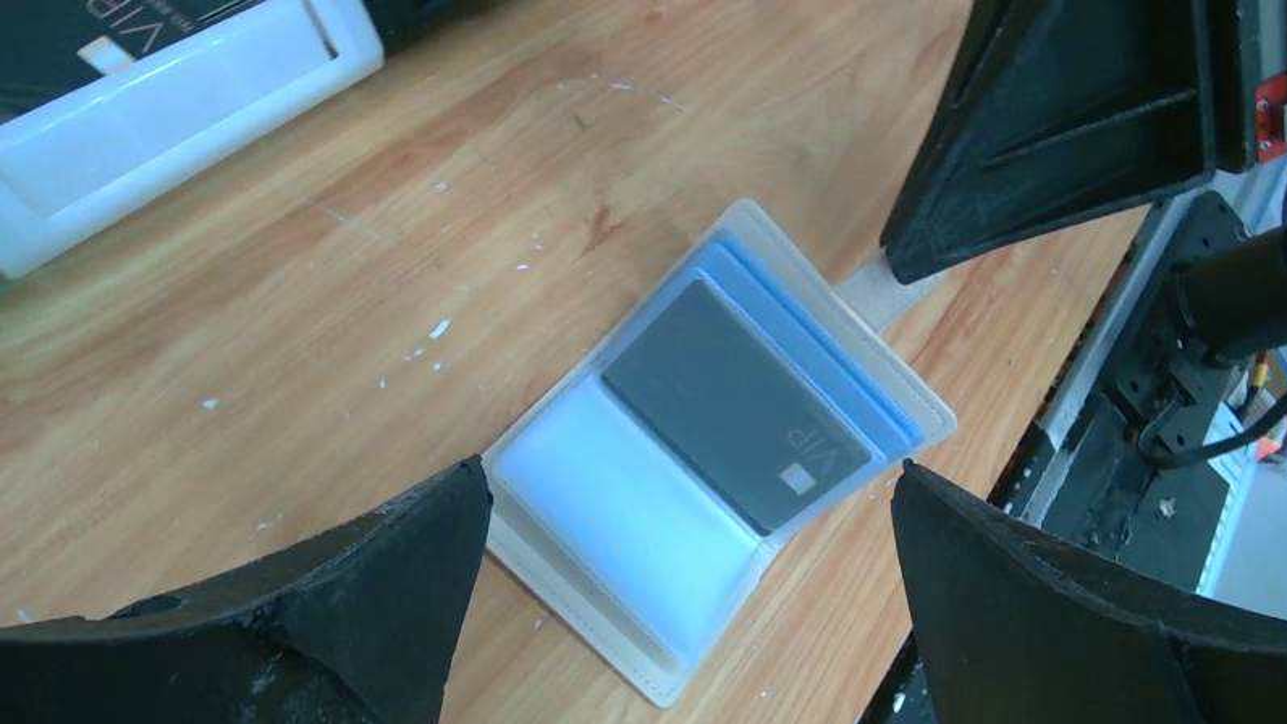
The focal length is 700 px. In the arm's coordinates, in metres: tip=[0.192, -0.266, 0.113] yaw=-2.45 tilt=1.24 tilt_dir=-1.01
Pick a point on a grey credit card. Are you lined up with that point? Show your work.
Grey credit card: at (707, 387)
Going straight down, the gripper lands at: (586, 532)
Offset right in the picture ≈ 0.032 m
Offset up in the picture ≈ 0.046 m
Picture right, in the arm's axes = (cos(yaw), sin(yaw)) = (cos(-2.45), sin(-2.45)) = (-0.770, -0.638)
Picture up, in the arm's axes = (-sin(yaw), cos(yaw)) = (0.638, -0.770)
Move = offset right · picture right + offset up · picture up = 0.032 · (-0.770, -0.638) + 0.046 · (0.638, -0.770) = (0.005, -0.056) m
New position = tip + move = (0.192, -0.266) + (0.005, -0.056) = (0.197, -0.322) m
Distance to move = √(0.005² + (-0.056)²) = 0.056 m
Lined up (within 0.02 m)? 0.056 ≥ 0.02, so no
